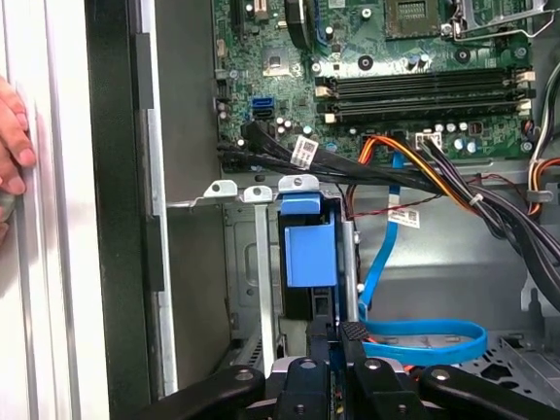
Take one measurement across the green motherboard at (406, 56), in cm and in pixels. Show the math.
Real span ≈ 24.5 cm
Edges: (217, 56), (531, 56)
Span in the image = 531 - 217 = 314 px
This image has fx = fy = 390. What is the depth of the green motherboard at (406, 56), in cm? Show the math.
Distance = focal length · real span / span in the image = 390 · 24.5 / 314 = 30.4 cm
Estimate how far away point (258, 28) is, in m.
0.307
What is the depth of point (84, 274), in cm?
34.3
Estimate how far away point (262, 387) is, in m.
0.107
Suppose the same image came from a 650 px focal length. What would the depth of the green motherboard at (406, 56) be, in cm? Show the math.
Distance = focal length · real span / span in the image = 650 · 24.5 / 314 = 50.7 cm
